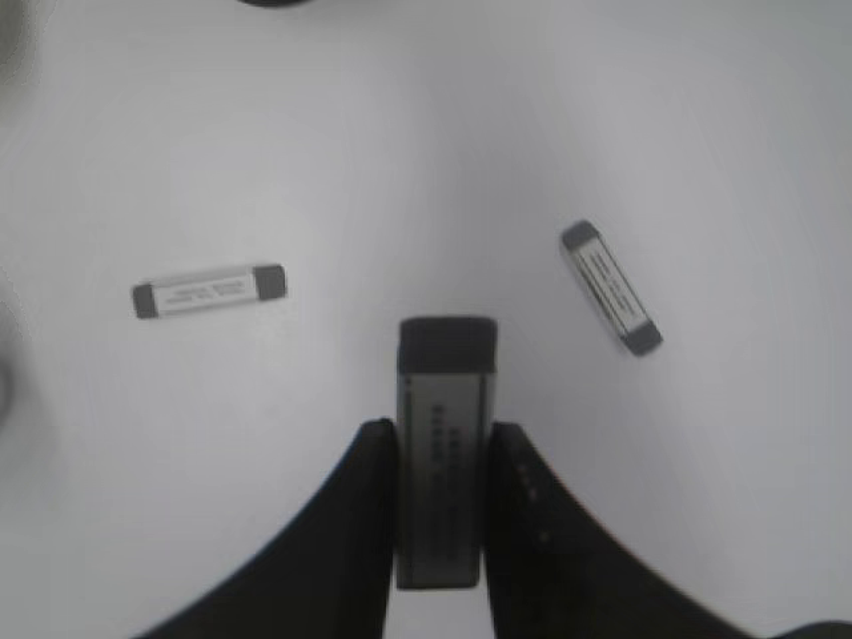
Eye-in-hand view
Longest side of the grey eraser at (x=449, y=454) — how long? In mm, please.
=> Tip to tip, the grey eraser at (x=449, y=454) measures about 51 mm.
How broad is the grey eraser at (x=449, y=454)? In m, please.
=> In reality, the grey eraser at (x=449, y=454) is 0.015 m wide.
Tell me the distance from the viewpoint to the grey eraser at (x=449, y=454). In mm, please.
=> In this image, the depth of the grey eraser at (x=449, y=454) is roughly 112 mm.
